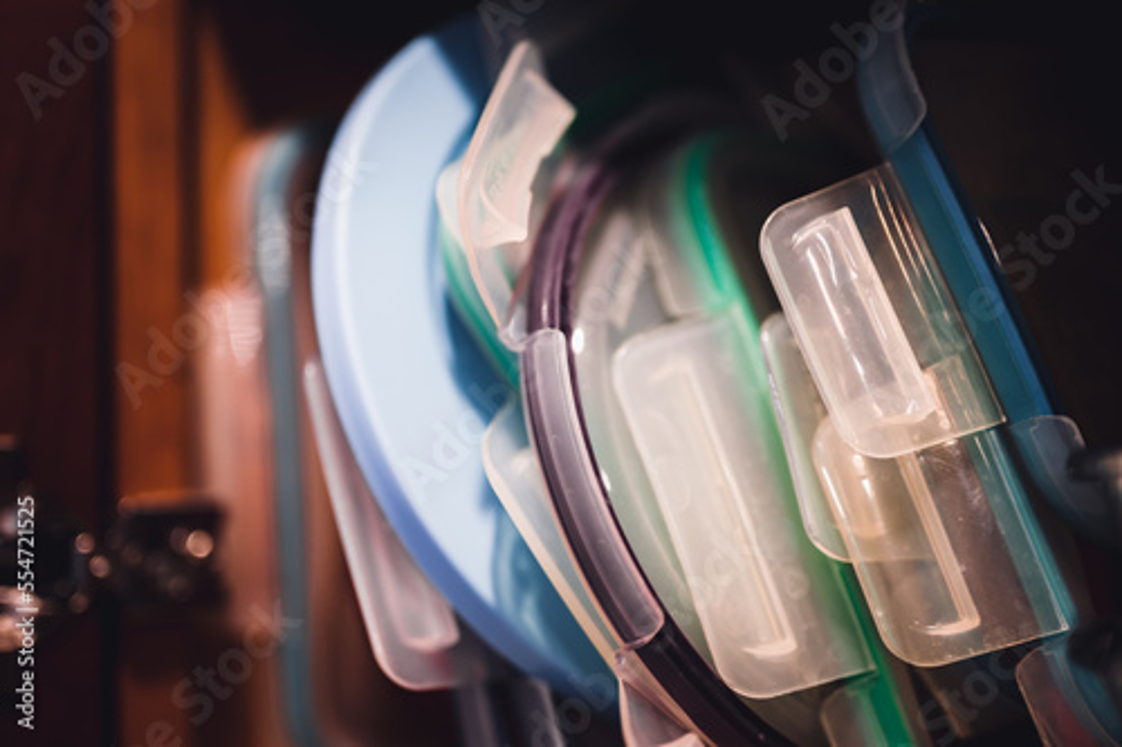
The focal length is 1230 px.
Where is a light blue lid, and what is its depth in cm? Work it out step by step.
Pixel: (427, 353)
Endpoints: (373, 84), (535, 676)
Apparent span = sqrt((535 - 373)**2 + (676 - 84)**2) = 614 px
True span ~ 14.0 cm
Depth = focal length * true span / apparent span = 1230 * 14.0 / 614 = 28.0 cm
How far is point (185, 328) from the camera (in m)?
0.344
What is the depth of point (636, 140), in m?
0.317
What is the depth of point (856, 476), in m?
0.255
